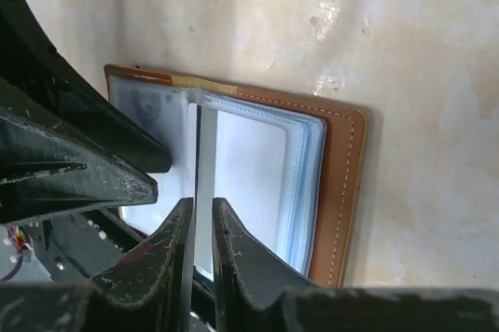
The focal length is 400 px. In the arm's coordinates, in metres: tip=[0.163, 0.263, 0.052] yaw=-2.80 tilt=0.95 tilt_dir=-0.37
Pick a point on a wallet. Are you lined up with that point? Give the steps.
Wallet: pixel (288, 137)
Going straight down, the gripper lands at: (259, 182)
Offset right in the image ≈ 0.013 m
Offset up in the image ≈ 0.022 m
Image right, in the arm's axes = (cos(yaw), sin(yaw)) = (cos(-2.80), sin(-2.80)) = (-0.942, -0.335)
Image up, in the arm's axes = (-sin(yaw), cos(yaw)) = (0.335, -0.942)
Move = offset right × image right + offset up × image up = 0.013 × (-0.942, -0.335) + 0.022 × (0.335, -0.942) = (-0.005, -0.025) m
Target = tip + move = (0.163, 0.263) + (-0.005, -0.025) = (0.158, 0.238) m
Length of the move = √((-0.005)² + (-0.025)²) = 0.025 m
Lined up (within 0.02 m)? 0.025 ≥ 0.02, so no
